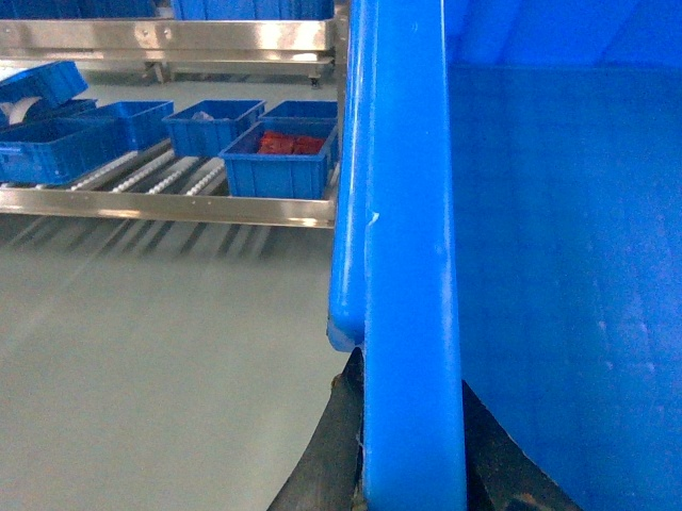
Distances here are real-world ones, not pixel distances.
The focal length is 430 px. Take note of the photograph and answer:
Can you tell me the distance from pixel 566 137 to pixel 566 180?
0.030 m

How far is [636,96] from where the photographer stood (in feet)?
0.899

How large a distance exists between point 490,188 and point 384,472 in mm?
222

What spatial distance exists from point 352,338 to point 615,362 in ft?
0.664

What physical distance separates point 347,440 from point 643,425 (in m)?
0.208

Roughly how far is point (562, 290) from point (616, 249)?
42mm

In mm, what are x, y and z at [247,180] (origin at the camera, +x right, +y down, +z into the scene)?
(-376, -306, 1516)

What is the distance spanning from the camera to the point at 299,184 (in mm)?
1488

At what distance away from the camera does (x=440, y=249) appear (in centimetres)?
7.0

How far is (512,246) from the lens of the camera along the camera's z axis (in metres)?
0.243

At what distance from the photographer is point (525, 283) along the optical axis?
0.773 feet

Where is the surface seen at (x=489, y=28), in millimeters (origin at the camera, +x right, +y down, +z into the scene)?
(80, -142, 254)

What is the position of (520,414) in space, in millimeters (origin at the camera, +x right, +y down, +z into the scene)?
(84, 75, 217)

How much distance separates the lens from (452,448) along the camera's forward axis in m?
0.087

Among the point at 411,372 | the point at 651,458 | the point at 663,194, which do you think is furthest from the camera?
the point at 663,194

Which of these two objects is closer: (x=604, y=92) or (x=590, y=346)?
(x=590, y=346)

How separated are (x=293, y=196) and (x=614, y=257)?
4.420 feet

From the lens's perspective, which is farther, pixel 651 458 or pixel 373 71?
pixel 651 458

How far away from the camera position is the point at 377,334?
67 millimetres

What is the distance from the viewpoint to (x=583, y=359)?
0.732 feet

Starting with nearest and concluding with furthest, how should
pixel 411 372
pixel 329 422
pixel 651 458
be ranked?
pixel 411 372
pixel 329 422
pixel 651 458

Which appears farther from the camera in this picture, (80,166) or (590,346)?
(80,166)

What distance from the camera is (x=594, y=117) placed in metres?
0.270
